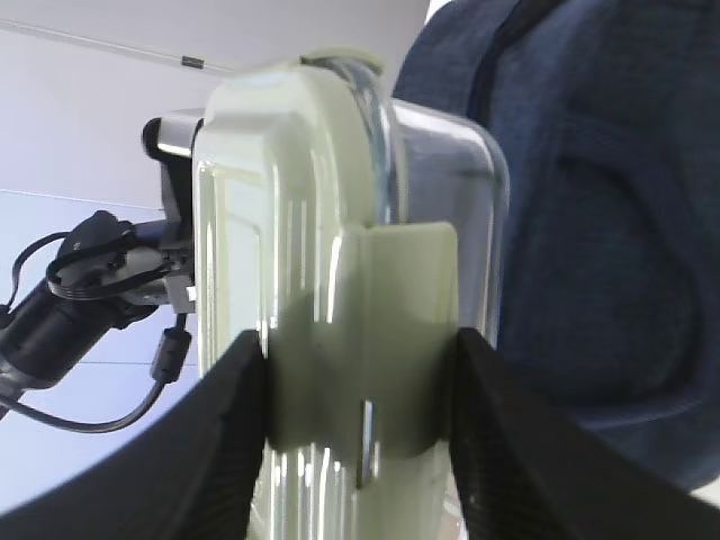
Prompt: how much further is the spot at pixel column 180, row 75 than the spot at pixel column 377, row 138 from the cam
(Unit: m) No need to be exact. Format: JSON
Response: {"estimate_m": 1.17}

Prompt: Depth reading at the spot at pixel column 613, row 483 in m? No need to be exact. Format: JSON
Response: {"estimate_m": 0.07}

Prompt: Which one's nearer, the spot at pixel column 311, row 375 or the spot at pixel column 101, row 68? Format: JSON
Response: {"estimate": "spot at pixel column 311, row 375"}

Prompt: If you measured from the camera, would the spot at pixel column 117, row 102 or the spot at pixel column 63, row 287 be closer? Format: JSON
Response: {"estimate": "spot at pixel column 63, row 287"}

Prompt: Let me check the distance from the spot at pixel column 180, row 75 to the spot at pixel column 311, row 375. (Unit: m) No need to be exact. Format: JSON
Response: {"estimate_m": 1.30}

